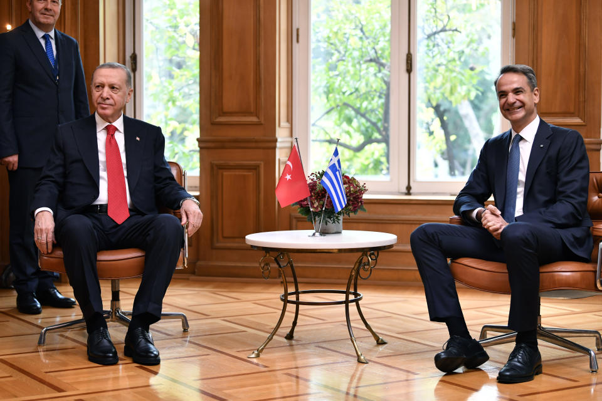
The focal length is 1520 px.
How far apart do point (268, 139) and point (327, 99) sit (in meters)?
0.83

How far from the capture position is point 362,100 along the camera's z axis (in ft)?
36.9

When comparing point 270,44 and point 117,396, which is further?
point 270,44

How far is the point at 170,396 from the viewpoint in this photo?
5359mm

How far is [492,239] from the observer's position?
21.4 feet

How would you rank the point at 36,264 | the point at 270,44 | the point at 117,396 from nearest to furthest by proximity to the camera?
the point at 117,396
the point at 36,264
the point at 270,44

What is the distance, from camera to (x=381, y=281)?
10.6 meters

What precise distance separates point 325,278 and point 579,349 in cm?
455

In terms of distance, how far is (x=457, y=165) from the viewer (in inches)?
436

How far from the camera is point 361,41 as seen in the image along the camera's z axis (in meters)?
11.2

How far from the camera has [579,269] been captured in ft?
19.5

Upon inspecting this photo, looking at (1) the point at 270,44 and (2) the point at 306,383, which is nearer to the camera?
(2) the point at 306,383

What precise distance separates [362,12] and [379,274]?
6.43 feet

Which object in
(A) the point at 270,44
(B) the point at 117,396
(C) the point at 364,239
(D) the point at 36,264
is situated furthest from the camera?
(A) the point at 270,44

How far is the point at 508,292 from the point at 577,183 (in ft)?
1.93

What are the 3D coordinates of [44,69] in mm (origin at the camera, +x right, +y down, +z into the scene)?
(-1456, -743, 8664)

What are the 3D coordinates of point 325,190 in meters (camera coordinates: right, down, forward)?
(0.11, -0.05, 6.88)

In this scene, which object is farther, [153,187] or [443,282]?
[153,187]

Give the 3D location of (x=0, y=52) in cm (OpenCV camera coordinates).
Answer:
(-170, -83, 861)

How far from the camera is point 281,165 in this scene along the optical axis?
1103 centimetres

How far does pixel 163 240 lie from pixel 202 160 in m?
4.51

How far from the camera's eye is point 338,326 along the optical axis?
25.8ft

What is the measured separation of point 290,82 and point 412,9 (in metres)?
1.08
